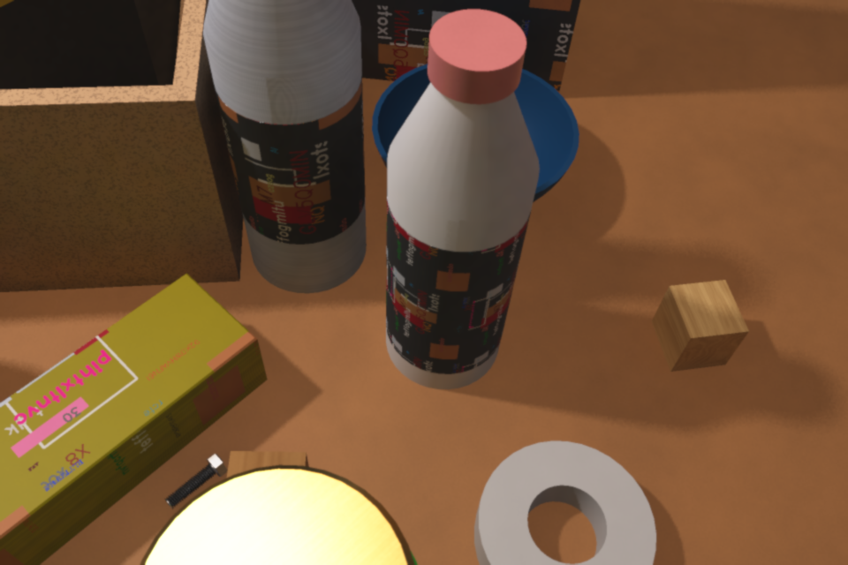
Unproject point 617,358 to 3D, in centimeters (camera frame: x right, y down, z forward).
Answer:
(9.4, 3.7, 38.8)

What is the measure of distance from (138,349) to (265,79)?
128mm

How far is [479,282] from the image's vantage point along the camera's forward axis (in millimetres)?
306

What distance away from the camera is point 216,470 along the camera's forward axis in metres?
0.338

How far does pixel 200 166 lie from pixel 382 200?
0.414 feet

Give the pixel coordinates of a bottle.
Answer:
(458, 203)

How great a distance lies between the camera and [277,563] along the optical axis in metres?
0.185

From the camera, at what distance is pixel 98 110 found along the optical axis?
0.308 metres

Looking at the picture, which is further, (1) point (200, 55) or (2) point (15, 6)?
(2) point (15, 6)

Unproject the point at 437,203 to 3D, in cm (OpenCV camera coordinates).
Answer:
(0.5, -2.7, 27.2)

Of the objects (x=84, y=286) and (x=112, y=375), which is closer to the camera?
(x=112, y=375)

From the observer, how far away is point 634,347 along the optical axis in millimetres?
392

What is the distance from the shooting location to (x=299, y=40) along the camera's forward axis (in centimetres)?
28.4

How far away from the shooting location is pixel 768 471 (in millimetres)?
357

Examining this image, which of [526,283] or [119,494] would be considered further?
[526,283]

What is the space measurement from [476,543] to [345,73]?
0.641ft

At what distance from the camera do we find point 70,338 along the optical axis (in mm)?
382

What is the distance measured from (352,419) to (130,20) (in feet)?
0.752
